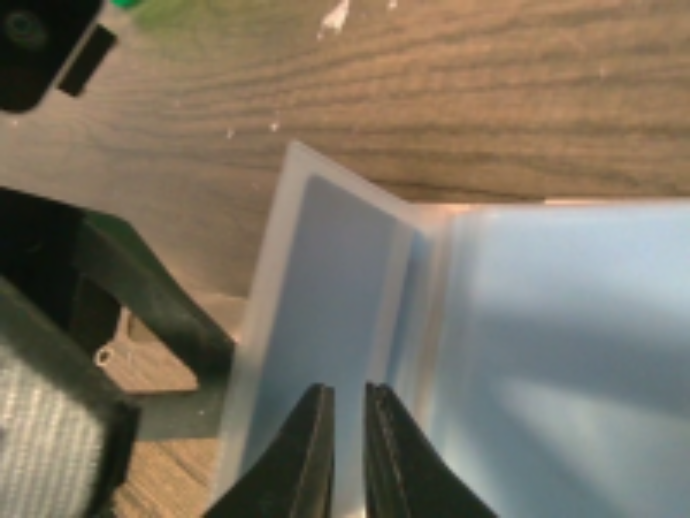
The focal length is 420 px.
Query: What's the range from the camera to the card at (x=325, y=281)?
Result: From where the picture was taken, the card at (x=325, y=281) is about 11.2 centimeters away.
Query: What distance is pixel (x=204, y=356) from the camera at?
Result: From where the picture was taken, pixel (x=204, y=356) is about 9.6 centimeters away.
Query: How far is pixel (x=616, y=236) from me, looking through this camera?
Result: Pixel (x=616, y=236) sits 9.9 centimeters from the camera.
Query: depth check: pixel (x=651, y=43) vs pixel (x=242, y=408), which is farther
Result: Comparing pixel (x=651, y=43) with pixel (x=242, y=408), the object at greater depth is pixel (x=651, y=43).
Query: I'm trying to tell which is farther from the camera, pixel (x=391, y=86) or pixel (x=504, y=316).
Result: Between pixel (x=391, y=86) and pixel (x=504, y=316), the more distant from the lens is pixel (x=391, y=86).
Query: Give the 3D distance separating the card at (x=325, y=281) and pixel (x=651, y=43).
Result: The vector from the card at (x=325, y=281) to pixel (x=651, y=43) has a length of 11.3 centimeters.
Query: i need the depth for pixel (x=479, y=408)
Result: The scene depth at pixel (x=479, y=408) is 10.5 centimeters.
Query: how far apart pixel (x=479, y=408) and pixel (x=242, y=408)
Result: A string stretched from pixel (x=479, y=408) to pixel (x=242, y=408) would measure 5.8 centimeters.
